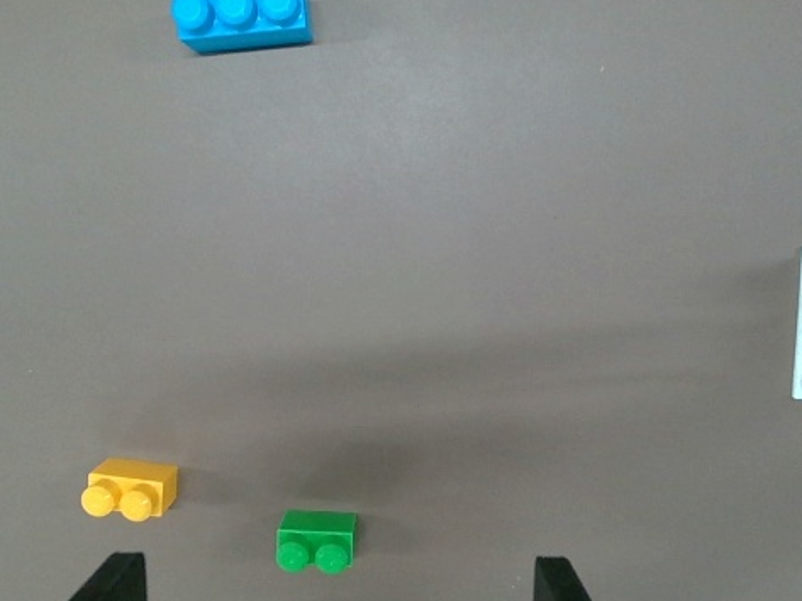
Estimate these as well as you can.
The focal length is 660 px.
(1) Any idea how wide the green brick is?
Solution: 2.5 in.
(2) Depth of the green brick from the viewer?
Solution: 21.2 in.
